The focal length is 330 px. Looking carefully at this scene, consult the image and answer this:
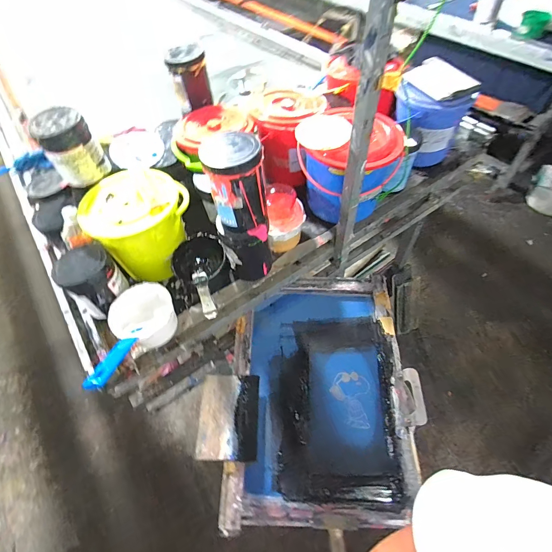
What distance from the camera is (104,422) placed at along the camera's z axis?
1.50m

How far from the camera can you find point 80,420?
1473mm

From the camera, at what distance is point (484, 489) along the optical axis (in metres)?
0.31

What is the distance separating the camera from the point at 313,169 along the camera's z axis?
0.82 m

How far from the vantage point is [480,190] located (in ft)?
6.62

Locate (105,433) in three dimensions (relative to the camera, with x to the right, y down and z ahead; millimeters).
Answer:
(-763, 706, 1469)

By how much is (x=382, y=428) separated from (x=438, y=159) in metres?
0.79

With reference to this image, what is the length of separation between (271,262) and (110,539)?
1233 mm

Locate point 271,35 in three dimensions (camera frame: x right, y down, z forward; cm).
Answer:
(-2.1, -123.9, 167.9)

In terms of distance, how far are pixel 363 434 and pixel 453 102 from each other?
84.5 cm

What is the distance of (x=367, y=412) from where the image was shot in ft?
2.49

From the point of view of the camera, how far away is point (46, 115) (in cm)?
69.2

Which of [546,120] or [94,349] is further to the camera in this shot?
[546,120]

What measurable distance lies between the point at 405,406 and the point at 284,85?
1.24m

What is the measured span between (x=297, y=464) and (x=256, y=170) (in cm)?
61.4

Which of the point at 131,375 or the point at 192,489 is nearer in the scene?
the point at 131,375

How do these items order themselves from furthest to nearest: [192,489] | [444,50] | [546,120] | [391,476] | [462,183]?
[444,50] > [546,120] > [192,489] > [462,183] > [391,476]

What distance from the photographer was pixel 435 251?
1.77m

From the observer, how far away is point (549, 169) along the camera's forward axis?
185.8 cm

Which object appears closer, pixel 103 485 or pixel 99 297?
pixel 99 297

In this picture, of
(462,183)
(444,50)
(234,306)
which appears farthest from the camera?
(444,50)

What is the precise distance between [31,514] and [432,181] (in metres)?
1.92

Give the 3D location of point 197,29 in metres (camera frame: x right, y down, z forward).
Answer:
(-0.462, -1.443, 1.906)
